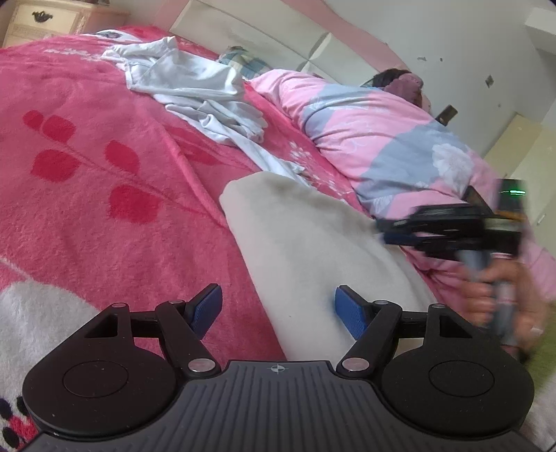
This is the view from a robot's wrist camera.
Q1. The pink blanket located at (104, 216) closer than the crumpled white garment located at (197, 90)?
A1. yes

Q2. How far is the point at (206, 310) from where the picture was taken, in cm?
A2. 11.4

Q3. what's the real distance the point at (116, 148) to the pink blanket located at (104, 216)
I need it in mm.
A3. 98

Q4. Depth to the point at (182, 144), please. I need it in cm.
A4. 29.3

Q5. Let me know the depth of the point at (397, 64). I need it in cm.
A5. 106.8

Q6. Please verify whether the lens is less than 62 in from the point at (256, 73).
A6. yes

